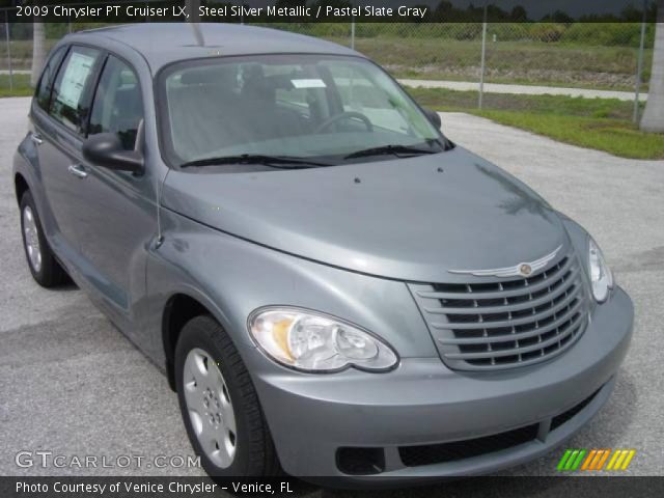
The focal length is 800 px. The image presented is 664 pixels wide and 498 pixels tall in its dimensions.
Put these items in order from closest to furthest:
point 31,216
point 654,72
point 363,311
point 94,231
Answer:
1. point 363,311
2. point 94,231
3. point 31,216
4. point 654,72

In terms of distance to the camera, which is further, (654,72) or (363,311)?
(654,72)

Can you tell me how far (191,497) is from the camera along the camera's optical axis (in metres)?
3.24

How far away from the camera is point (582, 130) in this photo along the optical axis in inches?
531

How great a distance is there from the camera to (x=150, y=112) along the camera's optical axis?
3887 millimetres

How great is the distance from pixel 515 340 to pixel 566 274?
508 millimetres

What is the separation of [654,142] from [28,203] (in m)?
9.64

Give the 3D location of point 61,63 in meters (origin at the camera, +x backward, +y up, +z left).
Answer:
(-5.33, 1.23, 1.79)

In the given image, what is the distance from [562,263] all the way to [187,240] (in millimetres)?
1560

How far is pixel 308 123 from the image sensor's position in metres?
4.10

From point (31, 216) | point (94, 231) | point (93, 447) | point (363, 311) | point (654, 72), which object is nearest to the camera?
point (363, 311)

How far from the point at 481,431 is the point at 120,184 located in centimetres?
218

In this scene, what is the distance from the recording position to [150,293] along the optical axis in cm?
358

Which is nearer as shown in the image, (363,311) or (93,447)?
(363,311)

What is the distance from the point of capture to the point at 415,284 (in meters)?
2.90

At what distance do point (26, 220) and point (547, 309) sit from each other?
409 cm

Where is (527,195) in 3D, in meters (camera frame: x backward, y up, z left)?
(-3.84, 0.26, -0.93)

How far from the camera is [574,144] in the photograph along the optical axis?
12.3 metres

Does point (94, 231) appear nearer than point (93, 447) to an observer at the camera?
No

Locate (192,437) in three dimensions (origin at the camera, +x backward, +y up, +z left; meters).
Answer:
(-3.40, -0.79, 0.59)

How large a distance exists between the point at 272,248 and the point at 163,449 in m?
1.14

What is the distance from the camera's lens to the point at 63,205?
4852 mm

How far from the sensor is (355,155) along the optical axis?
3.95 metres
